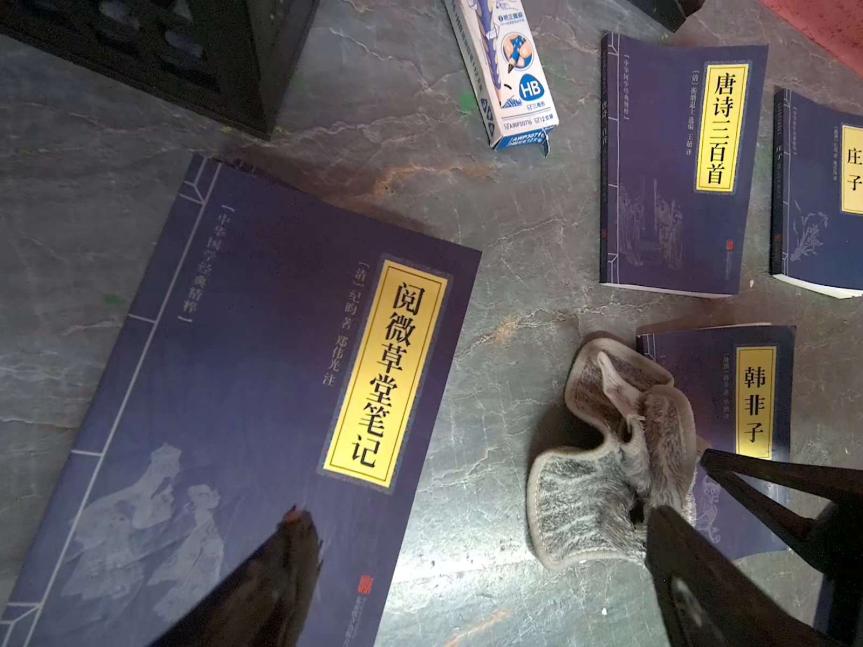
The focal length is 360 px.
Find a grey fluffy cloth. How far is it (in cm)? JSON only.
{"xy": [586, 486], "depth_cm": 25.2}
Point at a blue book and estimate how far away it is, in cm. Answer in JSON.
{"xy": [827, 171], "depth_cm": 38.6}
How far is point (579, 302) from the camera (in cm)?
26.8
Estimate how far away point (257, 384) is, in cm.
16.0
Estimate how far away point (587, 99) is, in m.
0.28
